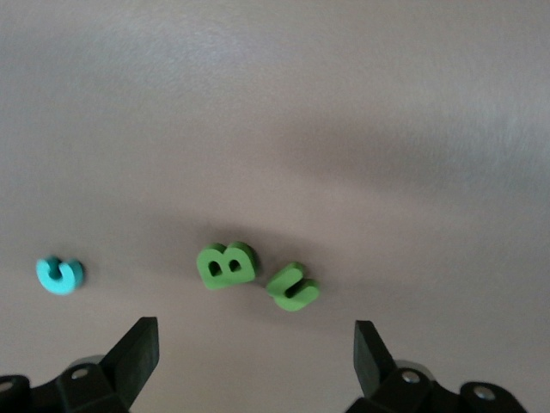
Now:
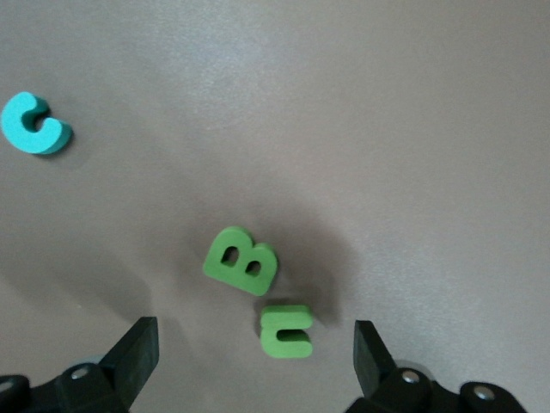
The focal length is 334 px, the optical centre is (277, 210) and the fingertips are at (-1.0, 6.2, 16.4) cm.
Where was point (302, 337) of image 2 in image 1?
[305, 285]
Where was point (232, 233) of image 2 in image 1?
[204, 254]
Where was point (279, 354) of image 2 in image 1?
[296, 305]
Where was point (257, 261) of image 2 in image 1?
[233, 259]
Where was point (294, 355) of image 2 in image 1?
[307, 301]
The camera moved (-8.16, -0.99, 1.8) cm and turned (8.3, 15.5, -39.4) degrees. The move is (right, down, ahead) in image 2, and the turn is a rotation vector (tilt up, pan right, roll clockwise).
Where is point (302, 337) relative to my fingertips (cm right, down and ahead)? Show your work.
Match in image 1: (305, 285)
Lens distortion: small
Corrected for the turn = (305, 285) rotated by (-8.3, -15.5, 39.4) degrees = (144, 307)
Shift in x = 144 − 302 = -158 px
Pixels from centre = 144 − 277 = -133 px
Depth = (focal length × move right − pixels from centre × move ahead) ÷ shift = (334 × (-8.16) − (-133) × 1.8) ÷ (-158) = (-2725.44 − (-239.4)) ÷ (-158) = -2486.04 ÷ (-158) = 15.7 cm
Right of the camera = (x − centre x) × depth ÷ focal length = (302 − 277) × 15.7 ÷ 334 = 1.2 cm
Down from the camera = (y − centre y) × depth ÷ focal length = (337 − 210) × 15.7 ÷ 334 = 6.0 cm
From the fingertips = (right, down, depth) − fingertips = (1.2, 6.0, 15.7) − (-1.0, 6.2, 16.4) = (2.2, -0.2, -0.7) cm
Is that point where the fingertips would close? maybe
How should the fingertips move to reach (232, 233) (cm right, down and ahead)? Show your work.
Match in image 1: (204, 254)
Lens distortion: small
Corrected for the turn = (204, 254) rotated by (-8.3, -15.5, 39.4) degrees = (75, 211)
Shift in x = 75 − 232 = -157 px
Pixels from centre = 75 − 277 = -202 px
Depth = (focal length × move right − pixels from centre × move ahead) ÷ shift = (334 × (-8.16) − (-202) × 1.8) ÷ (-157) = (-2725.44 − (-363.6)) ÷ (-157) = -2361.84 ÷ (-157) = 15.0 cm
Right of the camera = (x − centre x) × depth ÷ focal length = (232 − 277) × 15.0 ÷ 334 = -2.0 cm
Down from the camera = (y − centre y) × depth ÷ focal length = (233 − 210) × 15.0 ÷ 334 = 1.0 cm
From the fingertips = (right, down, depth) − fingertips = (-2.0, 1.0, 15.0) − (-1.0, 6.2, 16.4) = (-1.0, -5.2, -1.4) cm
Is that point where the fingertips would close? no
